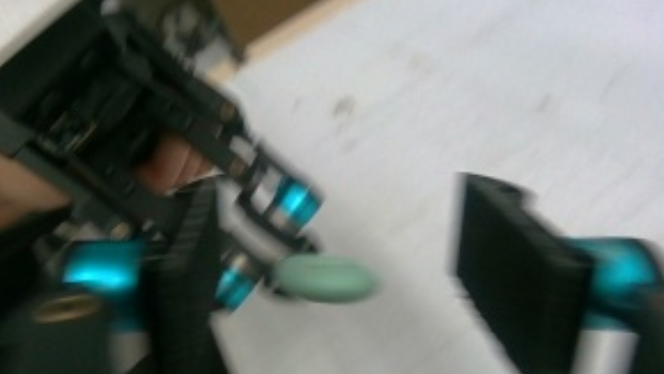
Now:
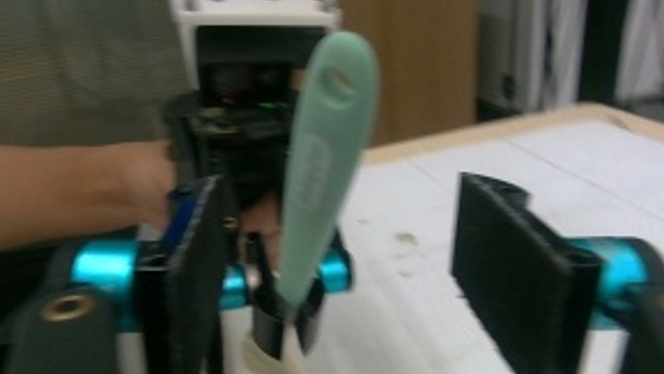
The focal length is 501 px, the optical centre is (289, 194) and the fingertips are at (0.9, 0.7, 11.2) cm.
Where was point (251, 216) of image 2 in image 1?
[156, 168]
